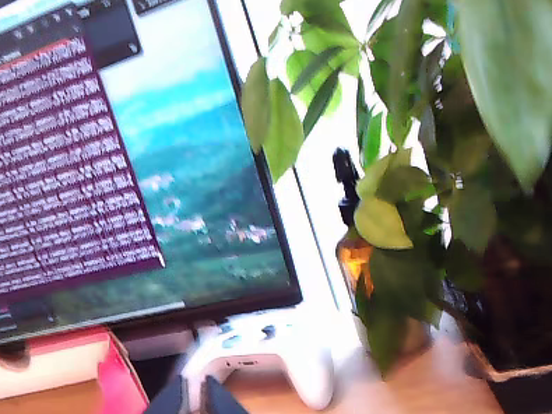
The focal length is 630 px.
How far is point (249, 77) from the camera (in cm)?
46.0
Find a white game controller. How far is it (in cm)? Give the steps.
Position in the image: (266, 341)
Edge pixels: (187, 359), (330, 359)
Size in pixels = 330 − 187 = 143 px
Actual size ≈ 14.1 cm
Distance from the camera = focal length × actual size ÷ size in pixels = 630 × 14.1 ÷ 143 = 62.1 cm
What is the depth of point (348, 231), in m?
0.56
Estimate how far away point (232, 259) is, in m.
0.50
